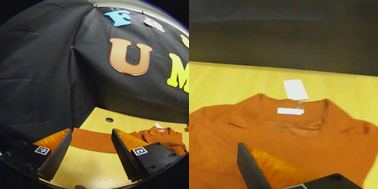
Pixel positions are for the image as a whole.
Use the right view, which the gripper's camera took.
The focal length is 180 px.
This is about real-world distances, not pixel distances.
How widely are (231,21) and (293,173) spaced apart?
439mm

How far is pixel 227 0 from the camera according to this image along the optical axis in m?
0.373

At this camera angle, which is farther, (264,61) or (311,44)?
(264,61)

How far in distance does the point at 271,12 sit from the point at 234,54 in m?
0.204

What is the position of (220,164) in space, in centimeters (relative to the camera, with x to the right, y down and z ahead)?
(-10.0, 14.9, 29.1)

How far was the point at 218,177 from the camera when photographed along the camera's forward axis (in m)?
0.273

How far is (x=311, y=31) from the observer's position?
447 millimetres

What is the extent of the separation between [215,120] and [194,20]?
1.068 ft

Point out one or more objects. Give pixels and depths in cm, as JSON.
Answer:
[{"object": "table", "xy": [222, 79], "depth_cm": 51.5}, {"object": "garment", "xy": [229, 137], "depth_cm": 33.7}]

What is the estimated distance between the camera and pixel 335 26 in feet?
1.417

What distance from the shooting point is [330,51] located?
0.496 meters

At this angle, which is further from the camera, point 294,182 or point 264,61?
point 264,61

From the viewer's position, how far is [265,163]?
0.124 m

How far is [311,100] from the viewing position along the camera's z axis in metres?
0.479

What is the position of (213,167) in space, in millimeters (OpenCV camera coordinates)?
(-110, 154, 283)

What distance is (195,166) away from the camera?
0.276 metres

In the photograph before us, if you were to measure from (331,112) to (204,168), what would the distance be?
0.998ft

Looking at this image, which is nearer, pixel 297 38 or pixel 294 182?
pixel 294 182
